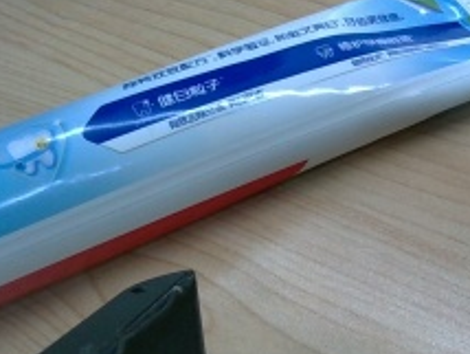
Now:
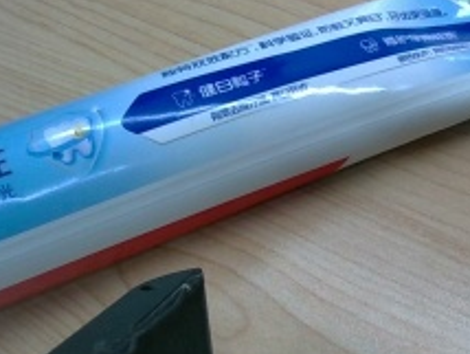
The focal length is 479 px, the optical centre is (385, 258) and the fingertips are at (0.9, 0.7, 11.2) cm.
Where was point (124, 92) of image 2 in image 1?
[87, 105]
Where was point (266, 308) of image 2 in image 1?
[230, 309]
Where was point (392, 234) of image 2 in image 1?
[352, 233]
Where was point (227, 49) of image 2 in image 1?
[187, 60]
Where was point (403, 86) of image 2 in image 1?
[357, 89]
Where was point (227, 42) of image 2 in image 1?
[190, 54]
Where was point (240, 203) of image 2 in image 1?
[204, 208]
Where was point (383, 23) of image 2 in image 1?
[338, 29]
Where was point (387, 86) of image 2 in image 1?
[342, 90]
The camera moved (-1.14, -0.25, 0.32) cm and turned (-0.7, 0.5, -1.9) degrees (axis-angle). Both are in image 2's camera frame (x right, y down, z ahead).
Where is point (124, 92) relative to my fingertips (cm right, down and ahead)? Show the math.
In image 1: (87, 105)
Lens distortion: small
With the camera's turn undone = (87, 105) rotated by (0.7, -0.5, 1.9) degrees = (85, 88)
Parallax in x = 85 - 124 = -39 px
Pixels from centre = 85 - 385 = -300 px
Depth = (focal length * move right - pixels from centre * move ahead) / parallax = (479 * (-1.14) - (-300) * 0.32) / (-39) = (-546.06 - (-96)) / (-39) = -450.06 / (-39) = 11.5 cm
Right of the camera = (x - centre x) * depth / focal length = (124 - 385) * 11.5 / 479 = -6.3 cm
Down from the camera = (y - centre y) * depth / focal length = (92 - 258) * 11.5 / 479 = -4.0 cm
Offset = (right, down, depth) - fingertips = (-6.3, -4.0, 11.5) - (0.9, 0.7, 11.2) = (-7.2, -4.7, 0.3) cm
Would the fingertips close on that exact spot? no
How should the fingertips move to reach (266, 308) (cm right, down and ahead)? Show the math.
In image 1: (230, 309)
Lens distortion: small
With the camera's turn undone = (230, 309) rotated by (0.7, -0.5, 1.9) degrees = (224, 298)
Parallax in x = 224 - 266 = -42 px
Pixels from centre = 224 - 385 = -161 px
Depth = (focal length * move right - pixels from centre * move ahead) / parallax = (479 * (-1.14) - (-161) * 0.32) / (-42) = (-546.06 - (-51.52)) / (-42) = -494.54 / (-42) = 11.8 cm
Right of the camera = (x - centre x) * depth / focal length = (266 - 385) * 11.8 / 479 = -2.9 cm
Down from the camera = (y - centre y) * depth / focal length = (308 - 258) * 11.8 / 479 = 1.2 cm
Offset = (right, down, depth) - fingertips = (-2.9, 1.2, 11.8) - (0.9, 0.7, 11.2) = (-3.8, 0.5, 0.6) cm
Would the fingertips close on that exact spot? maybe
